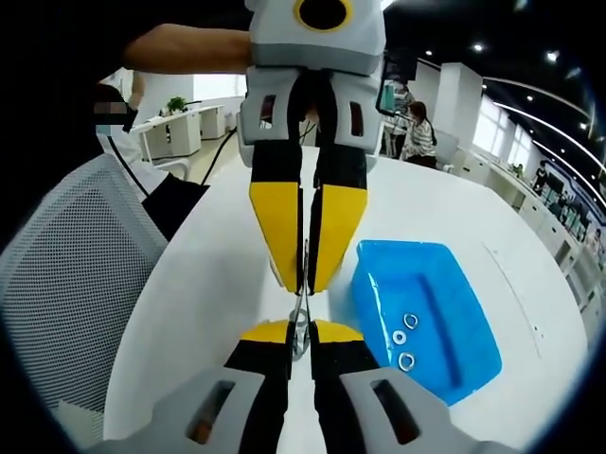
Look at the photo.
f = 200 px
| closest to lens, the surface at (431, 203) or the surface at (208, 135) | surface at (431, 203) |
| less depth (the surface at (422, 154) vs the surface at (249, 113)) | surface at (249, 113) |
| camera proximity the surface at (193, 115) vs the surface at (413, 323) | surface at (413, 323) |
| the surface at (186, 238) depth (from camera) (metres) | 0.244 |
